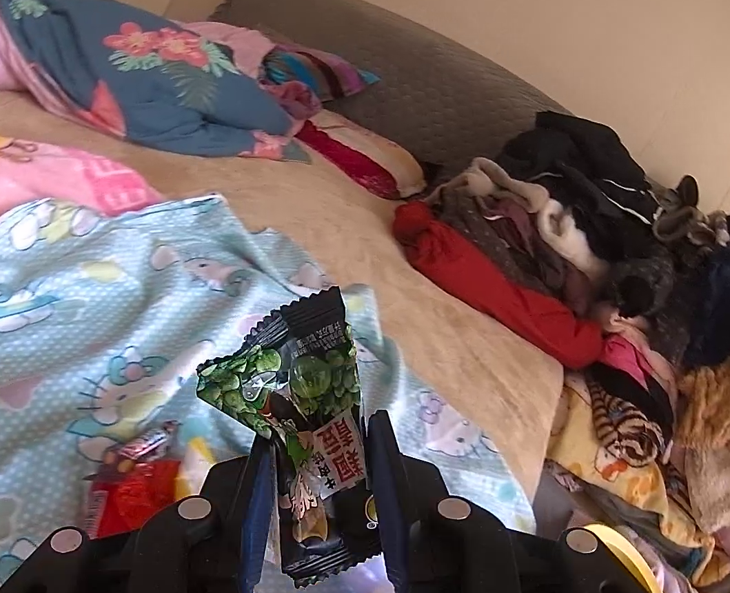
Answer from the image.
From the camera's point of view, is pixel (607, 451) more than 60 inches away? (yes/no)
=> No
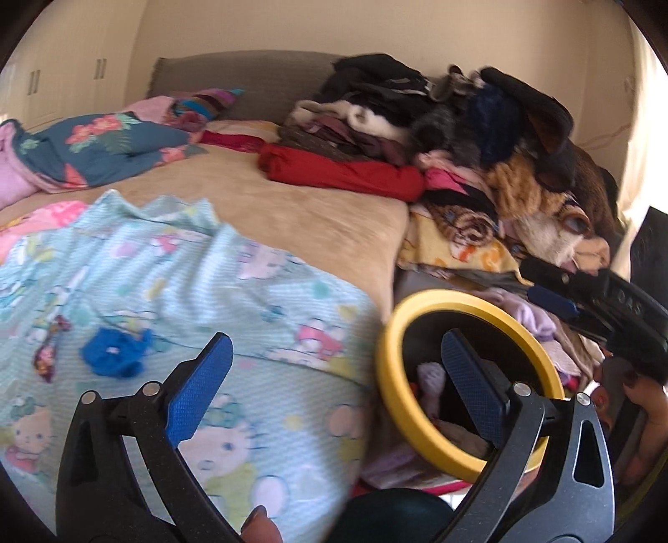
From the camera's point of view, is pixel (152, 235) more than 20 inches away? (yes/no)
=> No
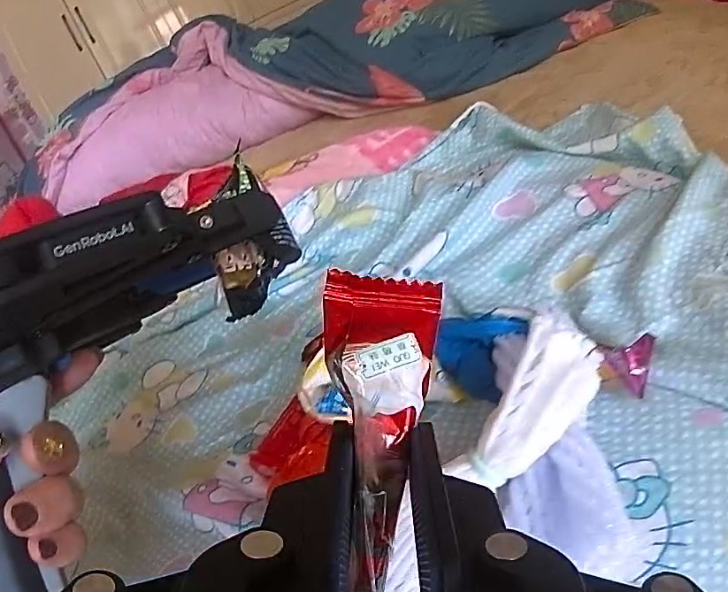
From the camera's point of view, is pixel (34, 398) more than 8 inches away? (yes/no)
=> No
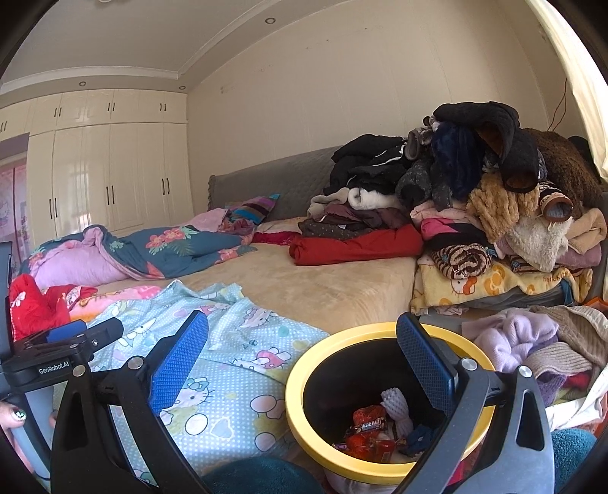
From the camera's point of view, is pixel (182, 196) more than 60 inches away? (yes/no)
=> Yes
